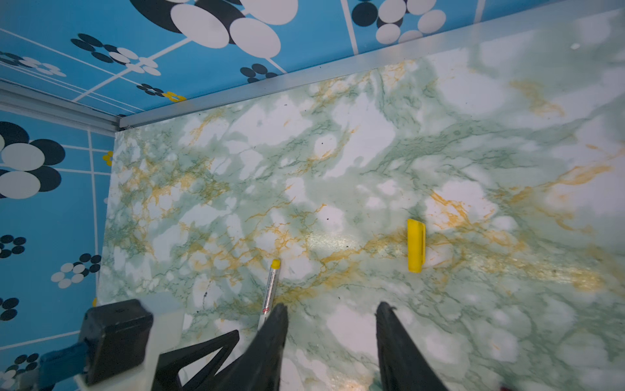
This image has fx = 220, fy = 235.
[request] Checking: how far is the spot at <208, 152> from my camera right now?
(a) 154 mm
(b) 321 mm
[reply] b
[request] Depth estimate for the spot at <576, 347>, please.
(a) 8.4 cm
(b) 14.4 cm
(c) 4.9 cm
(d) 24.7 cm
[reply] b
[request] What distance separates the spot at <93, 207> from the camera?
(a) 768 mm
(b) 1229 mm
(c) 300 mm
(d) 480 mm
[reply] d
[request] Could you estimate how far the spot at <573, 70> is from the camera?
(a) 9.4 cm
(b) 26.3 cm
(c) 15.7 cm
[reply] c
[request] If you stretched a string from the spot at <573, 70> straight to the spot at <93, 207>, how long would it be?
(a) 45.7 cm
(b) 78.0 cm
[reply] b
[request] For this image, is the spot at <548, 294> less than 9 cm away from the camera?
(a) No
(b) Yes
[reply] a
